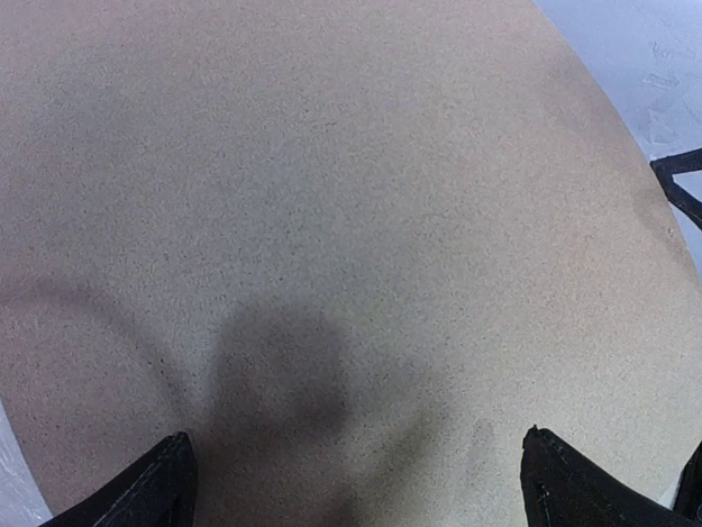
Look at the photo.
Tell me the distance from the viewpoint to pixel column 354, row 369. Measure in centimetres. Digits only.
13.2
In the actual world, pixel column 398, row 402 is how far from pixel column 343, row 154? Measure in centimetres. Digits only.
9.8
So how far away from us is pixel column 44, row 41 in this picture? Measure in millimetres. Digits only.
130
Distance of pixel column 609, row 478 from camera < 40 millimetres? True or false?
False
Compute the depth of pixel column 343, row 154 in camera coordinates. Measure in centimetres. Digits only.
15.6
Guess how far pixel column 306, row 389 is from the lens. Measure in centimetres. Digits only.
12.6
